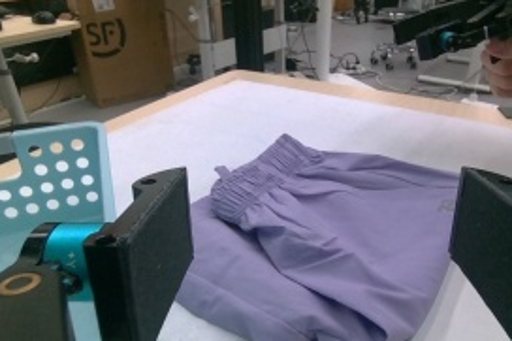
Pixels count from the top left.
Width-wise, the small printed logo at x=108, y=31 comes in at 20cm.
Of the purple cloth and the small printed logo at x=108, y=31, the one sitting further away is the small printed logo.
